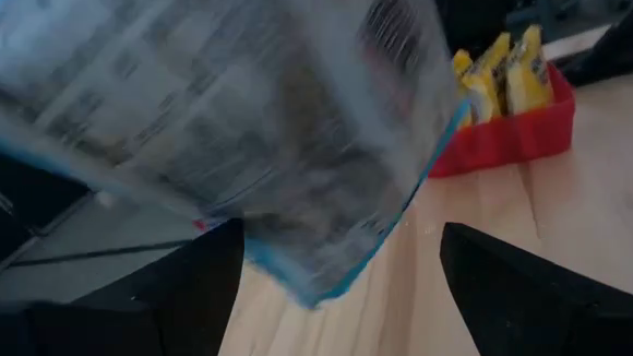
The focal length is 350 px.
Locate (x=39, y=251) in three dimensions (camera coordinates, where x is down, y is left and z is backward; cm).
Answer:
(70.5, 264.8, -334.9)

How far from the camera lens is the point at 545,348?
66 millimetres

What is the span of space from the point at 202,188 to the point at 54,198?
4.514 meters

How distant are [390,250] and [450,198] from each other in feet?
0.332

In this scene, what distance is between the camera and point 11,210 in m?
3.354

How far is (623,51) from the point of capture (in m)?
0.465

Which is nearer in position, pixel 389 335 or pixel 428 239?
pixel 389 335

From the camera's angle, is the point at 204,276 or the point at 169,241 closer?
the point at 204,276

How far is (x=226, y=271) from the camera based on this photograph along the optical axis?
88 millimetres

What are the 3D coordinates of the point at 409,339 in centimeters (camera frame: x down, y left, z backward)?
(14.0, -8.1, -30.6)

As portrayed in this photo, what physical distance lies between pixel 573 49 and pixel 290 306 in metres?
0.590

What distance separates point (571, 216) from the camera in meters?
0.334

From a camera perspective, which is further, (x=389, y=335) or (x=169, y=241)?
(x=169, y=241)

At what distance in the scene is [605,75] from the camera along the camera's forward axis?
47.3cm

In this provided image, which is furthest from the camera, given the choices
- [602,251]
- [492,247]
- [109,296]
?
[602,251]

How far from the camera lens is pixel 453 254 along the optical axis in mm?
97

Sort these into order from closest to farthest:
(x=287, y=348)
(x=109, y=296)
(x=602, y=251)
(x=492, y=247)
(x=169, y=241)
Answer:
(x=109, y=296) < (x=492, y=247) < (x=602, y=251) < (x=287, y=348) < (x=169, y=241)

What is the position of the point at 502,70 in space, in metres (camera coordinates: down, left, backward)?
(-0.131, -0.227, -0.427)

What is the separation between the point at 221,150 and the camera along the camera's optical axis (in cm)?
10.0

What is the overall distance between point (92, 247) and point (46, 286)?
398 millimetres

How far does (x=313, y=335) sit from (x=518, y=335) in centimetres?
30.9

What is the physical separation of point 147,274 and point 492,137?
40.9 cm

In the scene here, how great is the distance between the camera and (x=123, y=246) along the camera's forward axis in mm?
2636
